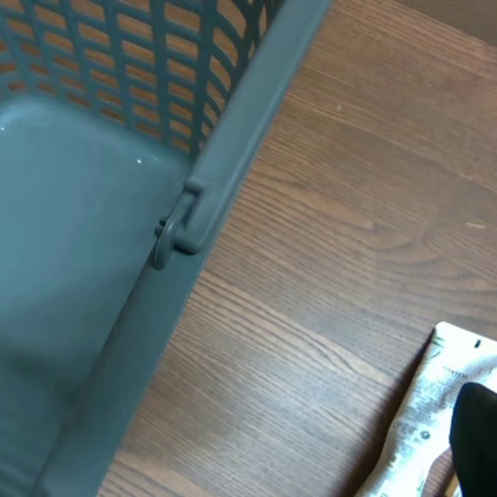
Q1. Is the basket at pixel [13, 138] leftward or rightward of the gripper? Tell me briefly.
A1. To line up with the basket at pixel [13, 138], the gripper must shift left.

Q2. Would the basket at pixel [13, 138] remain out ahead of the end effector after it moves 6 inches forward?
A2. Yes

